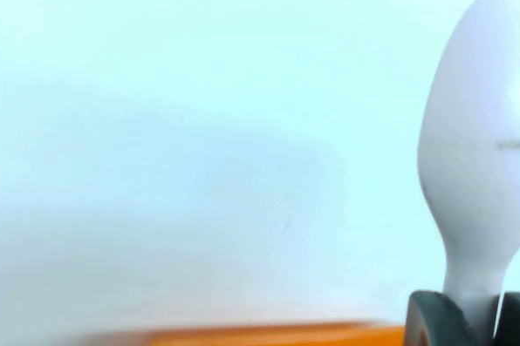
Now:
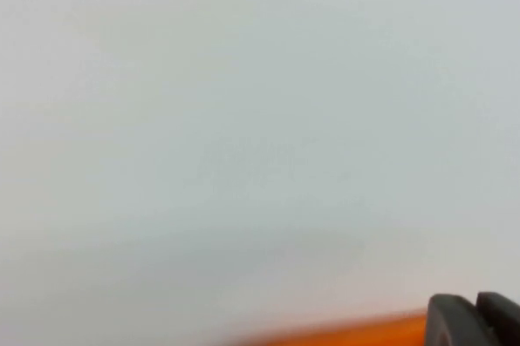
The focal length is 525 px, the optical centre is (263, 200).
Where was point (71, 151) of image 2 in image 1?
out of view
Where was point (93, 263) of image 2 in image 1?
out of view
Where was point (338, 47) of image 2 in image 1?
out of view
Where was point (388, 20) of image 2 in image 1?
out of view
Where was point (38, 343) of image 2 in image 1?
out of view
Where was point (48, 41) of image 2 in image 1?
out of view
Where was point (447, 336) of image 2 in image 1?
on the gripper
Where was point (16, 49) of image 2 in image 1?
out of view
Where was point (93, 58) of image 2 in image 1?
out of view
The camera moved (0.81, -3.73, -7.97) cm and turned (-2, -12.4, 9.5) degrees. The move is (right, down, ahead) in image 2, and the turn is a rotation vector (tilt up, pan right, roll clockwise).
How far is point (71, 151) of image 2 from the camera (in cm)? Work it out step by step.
Match in image 1: out of view, so can't triangulate
Depth ≈ 27.8 cm
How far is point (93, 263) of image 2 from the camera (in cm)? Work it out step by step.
Match in image 1: out of view, so can't triangulate
Depth ≈ 31.7 cm
